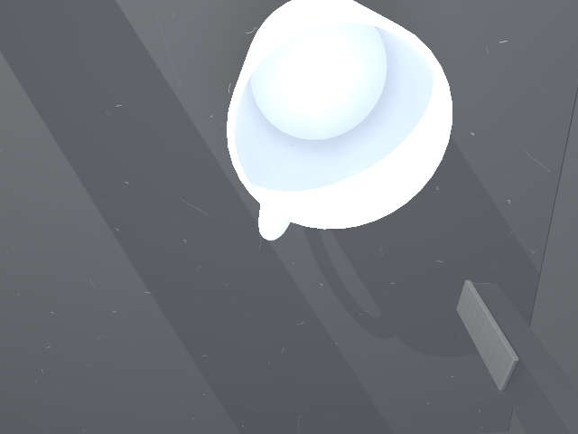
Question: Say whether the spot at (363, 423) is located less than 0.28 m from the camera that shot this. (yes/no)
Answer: No

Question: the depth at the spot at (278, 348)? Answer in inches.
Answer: 15.8

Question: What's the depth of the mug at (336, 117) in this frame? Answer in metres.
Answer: 0.284

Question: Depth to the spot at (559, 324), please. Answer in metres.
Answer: 1.224

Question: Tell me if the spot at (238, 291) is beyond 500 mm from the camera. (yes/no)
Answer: No

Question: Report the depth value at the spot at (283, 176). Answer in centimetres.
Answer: 22.8

